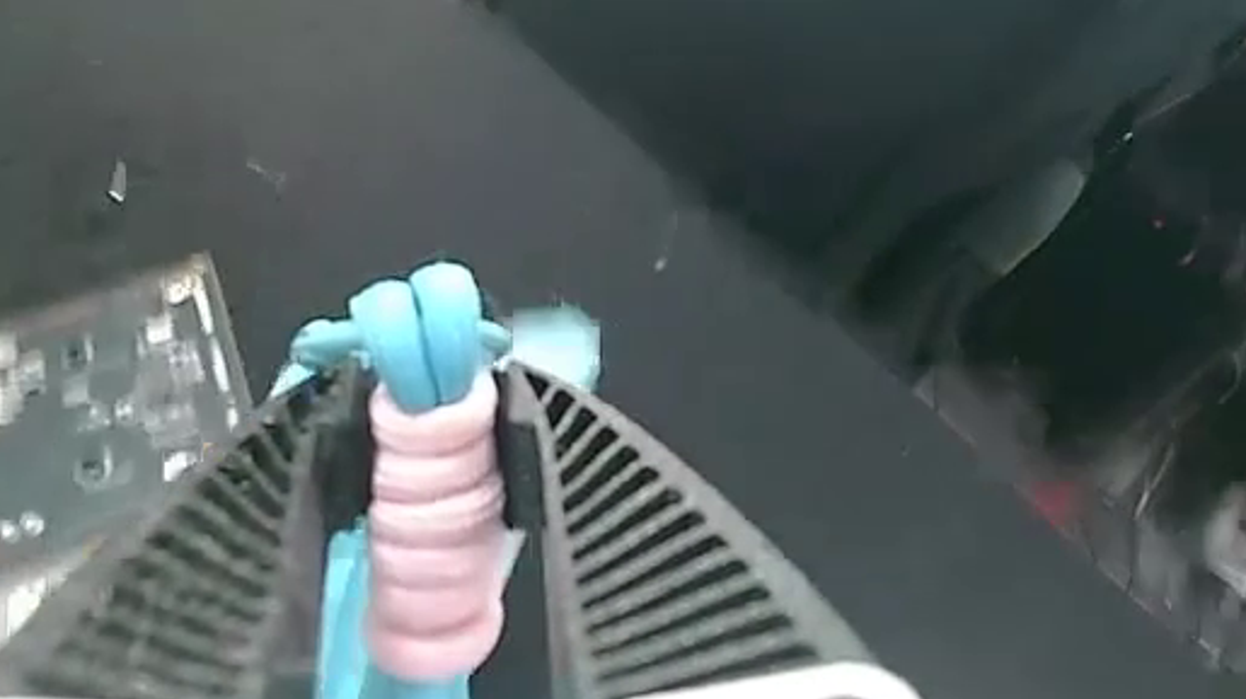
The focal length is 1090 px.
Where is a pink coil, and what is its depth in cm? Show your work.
Location: (434, 518)
Edge pixels: (436, 409), (436, 680)
Apparent size = 680 - 409 = 271 px
Actual size: about 3.0 cm
Distance = focal length * actual size / apparent size = 1090 * 3.0 / 271 = 12.1 cm
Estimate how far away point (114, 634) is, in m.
0.085
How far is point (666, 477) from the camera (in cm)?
10.2
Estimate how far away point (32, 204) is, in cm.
40.6
